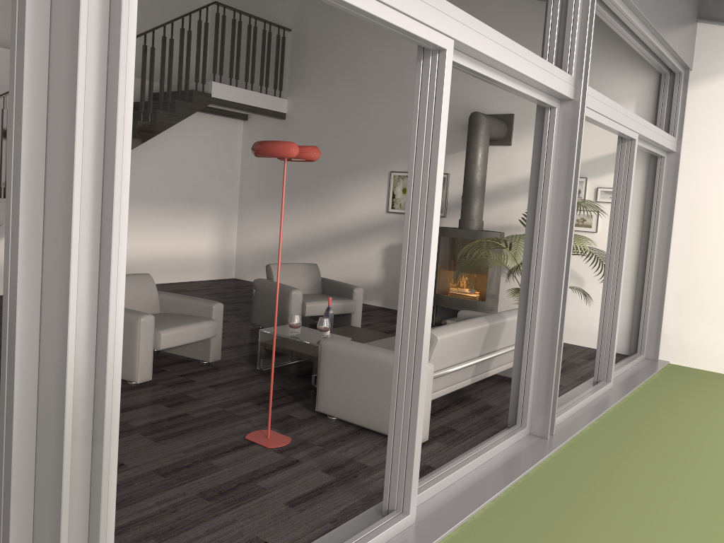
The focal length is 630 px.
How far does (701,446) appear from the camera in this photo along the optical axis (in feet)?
13.9

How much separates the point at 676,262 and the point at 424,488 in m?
4.71

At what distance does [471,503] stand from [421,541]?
48 centimetres

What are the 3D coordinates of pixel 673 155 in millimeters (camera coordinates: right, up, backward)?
(3243, 959, -6524)

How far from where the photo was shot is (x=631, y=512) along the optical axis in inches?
126

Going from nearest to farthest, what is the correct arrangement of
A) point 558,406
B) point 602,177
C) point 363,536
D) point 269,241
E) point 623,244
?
point 363,536 → point 558,406 → point 623,244 → point 602,177 → point 269,241

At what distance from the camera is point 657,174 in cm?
657

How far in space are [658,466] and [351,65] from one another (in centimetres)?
697

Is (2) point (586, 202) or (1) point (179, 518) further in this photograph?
(2) point (586, 202)

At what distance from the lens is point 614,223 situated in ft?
17.7

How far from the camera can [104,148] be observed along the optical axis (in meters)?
1.50

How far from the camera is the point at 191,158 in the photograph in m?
9.83

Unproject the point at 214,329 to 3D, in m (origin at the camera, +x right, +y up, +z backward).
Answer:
(-1.23, -0.68, -5.21)

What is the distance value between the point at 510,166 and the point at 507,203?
0.46 metres

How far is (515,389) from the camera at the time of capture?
4.24m

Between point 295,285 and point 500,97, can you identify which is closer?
point 295,285

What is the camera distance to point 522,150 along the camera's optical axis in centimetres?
761

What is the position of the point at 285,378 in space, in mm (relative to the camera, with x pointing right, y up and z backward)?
(-626, -1071, -5110)

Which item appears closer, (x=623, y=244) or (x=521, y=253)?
(x=623, y=244)

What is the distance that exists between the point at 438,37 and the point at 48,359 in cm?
195

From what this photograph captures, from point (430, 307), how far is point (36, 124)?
1.82m

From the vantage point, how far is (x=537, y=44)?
748cm

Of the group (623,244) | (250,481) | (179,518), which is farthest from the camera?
(623,244)
